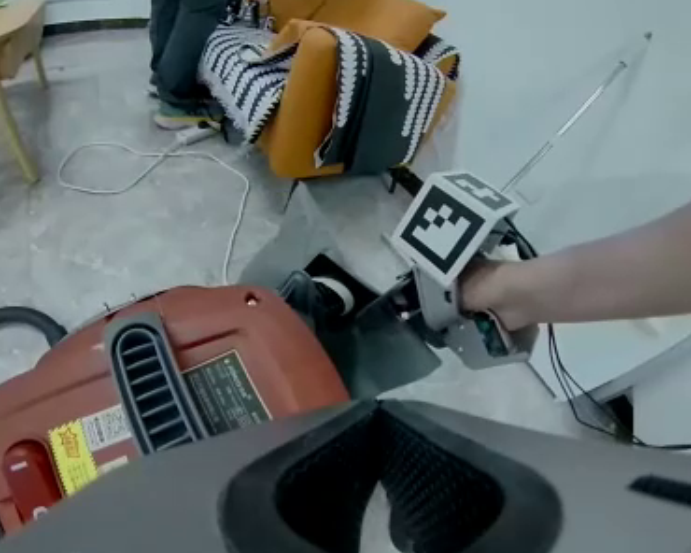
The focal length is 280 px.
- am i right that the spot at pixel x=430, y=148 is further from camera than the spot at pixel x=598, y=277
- Yes.
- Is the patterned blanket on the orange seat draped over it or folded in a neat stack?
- Draped over it
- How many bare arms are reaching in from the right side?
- One
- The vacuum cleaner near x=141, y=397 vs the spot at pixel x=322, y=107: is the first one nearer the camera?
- Yes.
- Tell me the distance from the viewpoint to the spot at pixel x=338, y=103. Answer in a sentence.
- The spot at pixel x=338, y=103 sits about 61.2 centimetres away.
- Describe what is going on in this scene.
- A hand reaches in from the right, holding a device topped with a white cube that has black square patterns on it. Below it are a large red machine with a dark grey handle and some grey flaps on a grey floor. Behind, a person stands beside an orange seat draped with a patterned blanket, and a white cable lies on the floor.
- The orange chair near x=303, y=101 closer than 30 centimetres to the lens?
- No.
